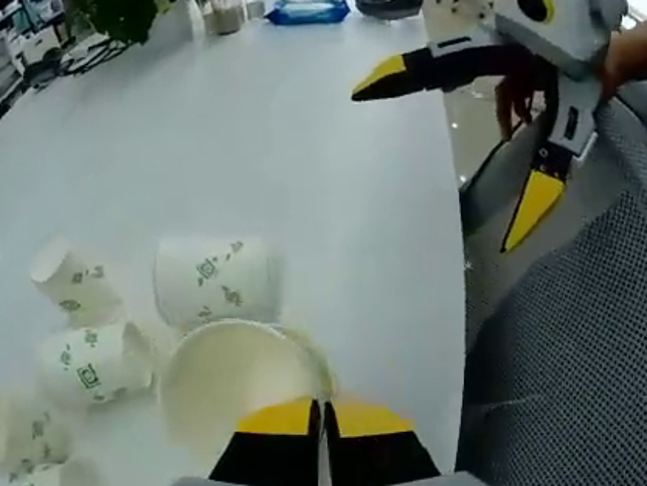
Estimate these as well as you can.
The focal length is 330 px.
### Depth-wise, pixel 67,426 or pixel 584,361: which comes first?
Of the two, pixel 67,426 and pixel 584,361, the one nearest the camera is pixel 584,361.

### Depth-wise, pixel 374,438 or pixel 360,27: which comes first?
Of the two, pixel 374,438 and pixel 360,27, the one nearest the camera is pixel 374,438.

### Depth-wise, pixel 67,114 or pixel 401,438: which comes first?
Of the two, pixel 67,114 and pixel 401,438, the one nearest the camera is pixel 401,438.

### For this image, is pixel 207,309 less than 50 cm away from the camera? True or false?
True

